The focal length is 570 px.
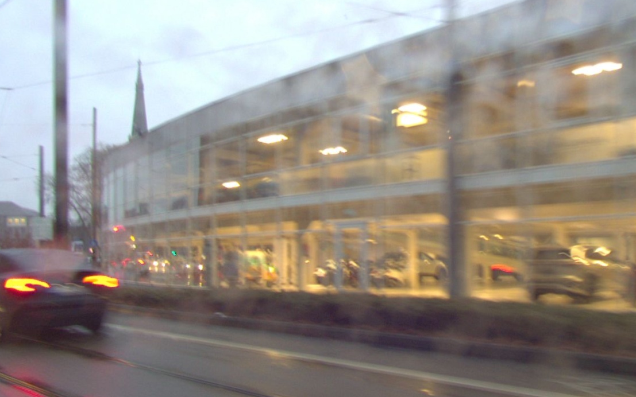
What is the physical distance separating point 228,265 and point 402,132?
986cm

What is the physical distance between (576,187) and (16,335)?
11.4 metres

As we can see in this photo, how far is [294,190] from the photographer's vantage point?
18745 millimetres

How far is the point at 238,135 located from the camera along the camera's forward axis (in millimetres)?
22430

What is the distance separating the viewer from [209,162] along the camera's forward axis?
2512 centimetres

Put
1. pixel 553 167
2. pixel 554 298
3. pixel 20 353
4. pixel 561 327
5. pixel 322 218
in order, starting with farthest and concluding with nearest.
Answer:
pixel 322 218 → pixel 554 298 → pixel 553 167 → pixel 20 353 → pixel 561 327

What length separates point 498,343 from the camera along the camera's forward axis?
8318mm

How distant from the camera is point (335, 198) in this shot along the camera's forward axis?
17222 millimetres

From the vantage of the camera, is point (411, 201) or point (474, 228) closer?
point (474, 228)

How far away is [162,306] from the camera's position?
1533cm

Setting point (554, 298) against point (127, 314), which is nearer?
point (127, 314)

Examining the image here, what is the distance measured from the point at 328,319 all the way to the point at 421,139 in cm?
1352

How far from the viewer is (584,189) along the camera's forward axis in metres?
12.6

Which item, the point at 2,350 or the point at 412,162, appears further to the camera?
the point at 412,162

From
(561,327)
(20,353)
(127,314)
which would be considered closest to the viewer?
(561,327)

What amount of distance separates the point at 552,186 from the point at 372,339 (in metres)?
5.88

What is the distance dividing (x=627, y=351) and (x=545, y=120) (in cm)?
681

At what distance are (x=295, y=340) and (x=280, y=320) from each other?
1.11 metres

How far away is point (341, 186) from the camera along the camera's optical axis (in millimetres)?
17218

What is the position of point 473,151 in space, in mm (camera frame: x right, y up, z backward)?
(3891, 1151, -14290)

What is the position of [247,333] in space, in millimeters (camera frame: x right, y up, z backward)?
(-1459, -2716, -11829)

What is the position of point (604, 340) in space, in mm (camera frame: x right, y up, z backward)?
(3802, -1822, -7256)

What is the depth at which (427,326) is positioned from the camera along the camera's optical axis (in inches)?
368
